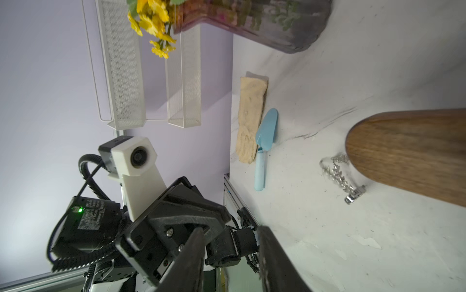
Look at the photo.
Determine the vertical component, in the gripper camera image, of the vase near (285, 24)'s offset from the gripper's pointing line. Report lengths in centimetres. up by 12.3 centimeters
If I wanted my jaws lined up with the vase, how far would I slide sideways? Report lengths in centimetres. right by 7.5 centimeters
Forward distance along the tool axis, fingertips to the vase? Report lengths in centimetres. about 21.1 centimeters
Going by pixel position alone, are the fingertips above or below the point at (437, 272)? above
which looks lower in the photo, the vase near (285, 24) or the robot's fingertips the robot's fingertips
